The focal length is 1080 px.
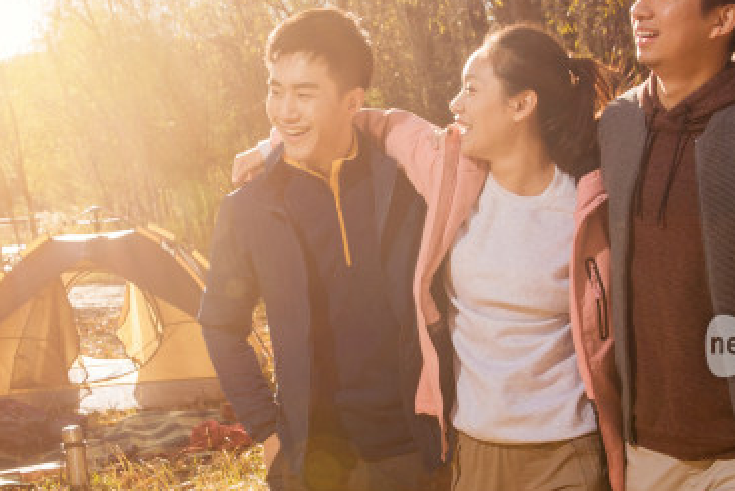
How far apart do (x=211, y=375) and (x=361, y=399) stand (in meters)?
7.28

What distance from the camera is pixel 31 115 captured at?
35.2 m

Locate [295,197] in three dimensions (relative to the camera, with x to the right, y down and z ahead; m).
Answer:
(-0.22, -0.14, 3.24)

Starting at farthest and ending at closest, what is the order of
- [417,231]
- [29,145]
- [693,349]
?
[29,145] → [417,231] → [693,349]

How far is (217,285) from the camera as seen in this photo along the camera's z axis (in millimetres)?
3347

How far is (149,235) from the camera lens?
963 cm

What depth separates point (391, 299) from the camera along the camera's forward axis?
3.12 metres

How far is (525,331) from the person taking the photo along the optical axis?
9.15 ft

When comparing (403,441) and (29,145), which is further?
(29,145)

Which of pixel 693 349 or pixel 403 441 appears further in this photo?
pixel 403 441

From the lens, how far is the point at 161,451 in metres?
8.32

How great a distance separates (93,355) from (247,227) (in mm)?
9680

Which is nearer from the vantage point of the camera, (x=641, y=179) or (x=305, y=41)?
(x=641, y=179)

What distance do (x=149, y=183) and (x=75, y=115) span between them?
4.61 m

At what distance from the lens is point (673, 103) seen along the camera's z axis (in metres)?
2.69

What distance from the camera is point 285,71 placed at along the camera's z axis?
316cm

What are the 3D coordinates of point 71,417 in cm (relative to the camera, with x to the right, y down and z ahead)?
(-263, 153, 946)

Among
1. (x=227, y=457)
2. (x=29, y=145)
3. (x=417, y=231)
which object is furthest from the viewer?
(x=29, y=145)

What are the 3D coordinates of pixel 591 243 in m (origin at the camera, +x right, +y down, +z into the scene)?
(0.56, 0.00, 2.73)

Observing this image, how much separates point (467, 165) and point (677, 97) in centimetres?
56

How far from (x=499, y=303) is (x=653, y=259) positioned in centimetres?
41

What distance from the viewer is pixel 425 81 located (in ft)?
37.4

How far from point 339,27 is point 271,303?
821 mm
